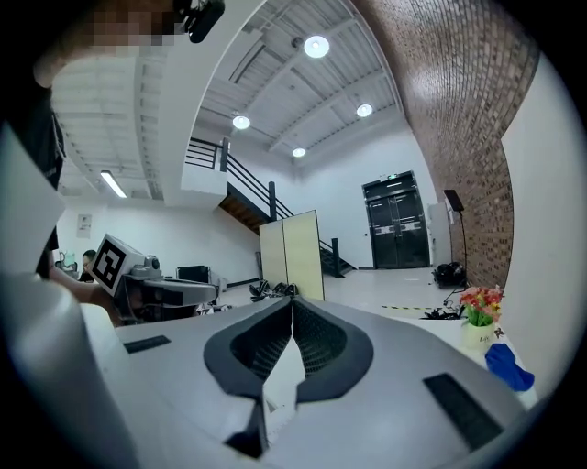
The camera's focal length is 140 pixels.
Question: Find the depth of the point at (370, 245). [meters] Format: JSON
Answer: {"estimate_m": 4.77}

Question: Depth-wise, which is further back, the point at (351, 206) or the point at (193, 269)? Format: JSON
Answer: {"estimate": "point at (351, 206)"}

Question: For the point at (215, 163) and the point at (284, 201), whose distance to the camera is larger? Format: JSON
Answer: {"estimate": "point at (284, 201)"}

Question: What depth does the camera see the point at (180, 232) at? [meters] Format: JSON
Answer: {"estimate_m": 3.29}

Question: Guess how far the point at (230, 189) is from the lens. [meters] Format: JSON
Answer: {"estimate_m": 3.37}

